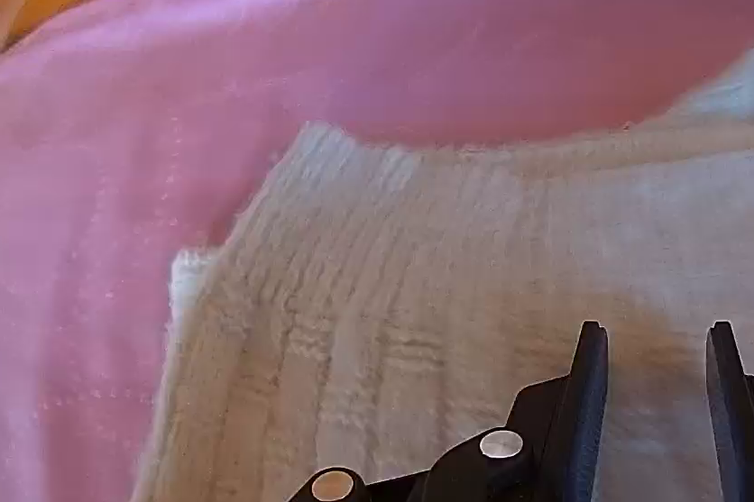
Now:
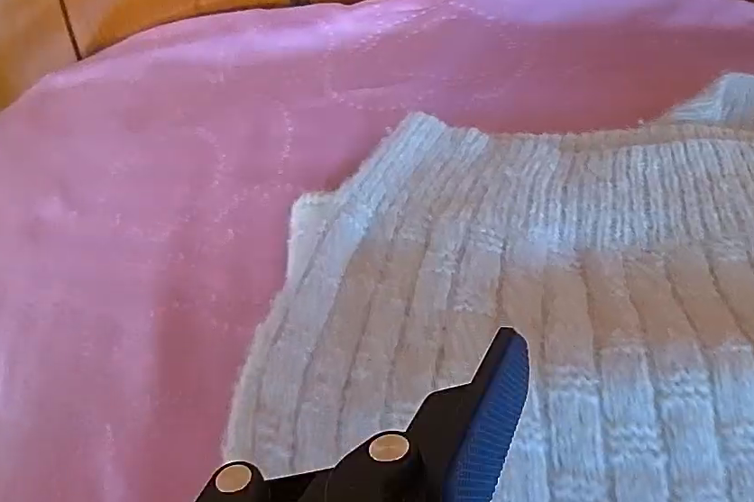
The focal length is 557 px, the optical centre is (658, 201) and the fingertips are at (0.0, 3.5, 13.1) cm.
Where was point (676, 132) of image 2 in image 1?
[699, 139]
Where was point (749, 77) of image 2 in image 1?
out of view
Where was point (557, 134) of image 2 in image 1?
[519, 147]
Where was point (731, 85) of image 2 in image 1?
out of view
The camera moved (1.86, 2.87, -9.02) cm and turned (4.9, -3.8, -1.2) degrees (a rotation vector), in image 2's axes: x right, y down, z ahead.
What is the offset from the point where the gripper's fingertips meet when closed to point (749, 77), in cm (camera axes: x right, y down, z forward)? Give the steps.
Match in image 1: out of view, so can't triangulate
Depth: about 34.1 cm
Right of the camera: about 5.8 cm
Down from the camera: about -7.8 cm
From the fingertips = (right, down, depth) - fingertips = (5.8, -7.8, 34.1) - (0.0, 3.5, 13.1) = (5.8, -11.3, 21.0) cm
Between the fingers? no
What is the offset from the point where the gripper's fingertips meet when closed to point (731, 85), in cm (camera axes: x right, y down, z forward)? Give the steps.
Match in image 1: out of view, so can't triangulate
Depth: about 33.9 cm
Right of the camera: about 4.6 cm
Down from the camera: about -7.2 cm
From the fingertips = (right, down, depth) - fingertips = (4.6, -7.2, 33.9) - (0.0, 3.5, 13.1) = (4.6, -10.7, 20.8) cm
Between the fingers? no
